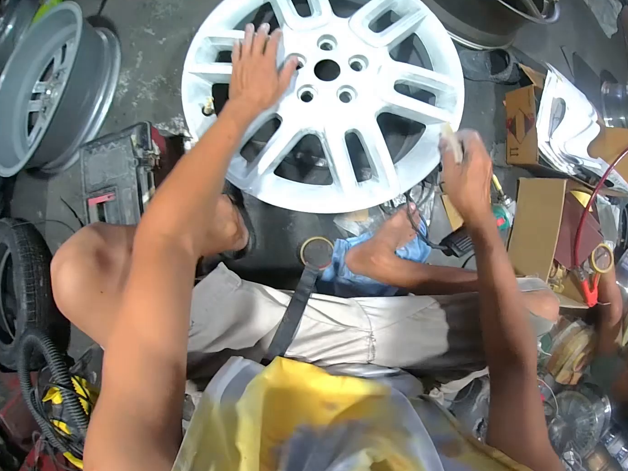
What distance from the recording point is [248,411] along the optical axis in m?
0.211

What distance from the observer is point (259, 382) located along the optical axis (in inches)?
10.19

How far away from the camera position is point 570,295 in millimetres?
675

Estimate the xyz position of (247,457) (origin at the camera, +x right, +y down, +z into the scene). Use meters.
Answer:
(-0.056, 0.169, 0.161)

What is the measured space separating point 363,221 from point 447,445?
21.86 inches

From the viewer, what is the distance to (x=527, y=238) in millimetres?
622

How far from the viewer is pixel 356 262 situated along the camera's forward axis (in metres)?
0.655

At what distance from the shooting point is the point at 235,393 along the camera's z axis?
245mm

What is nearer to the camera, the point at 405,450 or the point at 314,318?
the point at 405,450

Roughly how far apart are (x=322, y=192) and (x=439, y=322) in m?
0.281

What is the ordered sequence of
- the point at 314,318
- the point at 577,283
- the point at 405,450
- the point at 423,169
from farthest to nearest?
the point at 577,283 → the point at 423,169 → the point at 314,318 → the point at 405,450

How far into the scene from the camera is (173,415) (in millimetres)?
156

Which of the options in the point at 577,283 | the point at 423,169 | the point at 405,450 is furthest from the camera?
the point at 577,283

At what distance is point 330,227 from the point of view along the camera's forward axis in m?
0.703

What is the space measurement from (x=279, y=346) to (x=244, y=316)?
60 millimetres

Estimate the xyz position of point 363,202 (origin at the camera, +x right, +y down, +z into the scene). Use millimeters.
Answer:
(83, -56, 461)

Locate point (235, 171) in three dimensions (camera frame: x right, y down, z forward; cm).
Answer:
(-13.4, -10.7, 45.1)

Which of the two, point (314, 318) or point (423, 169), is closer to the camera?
point (314, 318)

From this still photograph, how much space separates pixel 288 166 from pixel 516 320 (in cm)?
58.1

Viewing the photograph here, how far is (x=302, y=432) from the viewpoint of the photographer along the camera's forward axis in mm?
226

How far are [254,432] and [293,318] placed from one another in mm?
188

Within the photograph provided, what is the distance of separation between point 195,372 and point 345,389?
18.3 cm

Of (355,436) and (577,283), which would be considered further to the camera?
(577,283)
